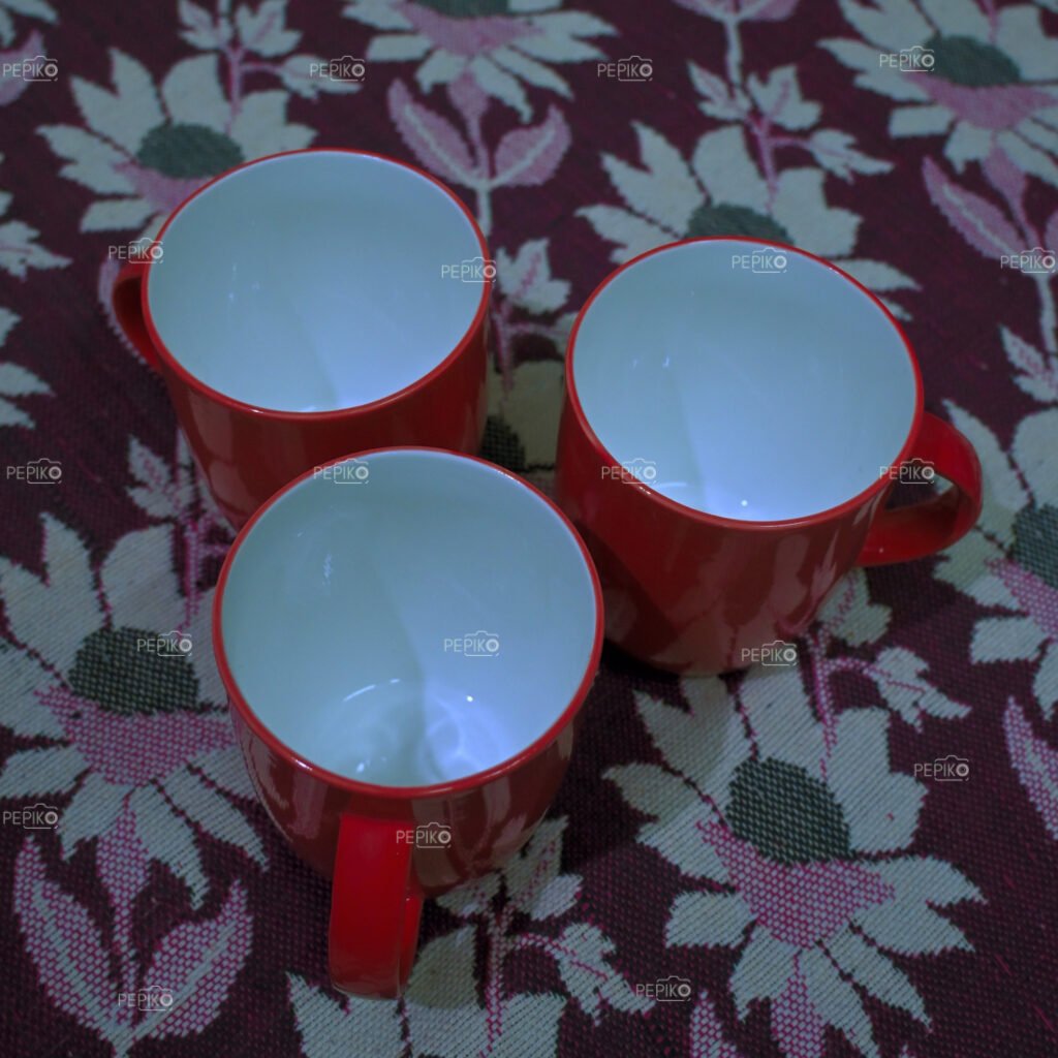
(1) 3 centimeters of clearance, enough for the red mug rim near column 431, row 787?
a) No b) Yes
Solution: a
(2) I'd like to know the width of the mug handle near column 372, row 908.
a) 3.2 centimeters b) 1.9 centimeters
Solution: b
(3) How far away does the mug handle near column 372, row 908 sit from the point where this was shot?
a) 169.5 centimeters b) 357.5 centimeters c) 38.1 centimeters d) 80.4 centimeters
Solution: c
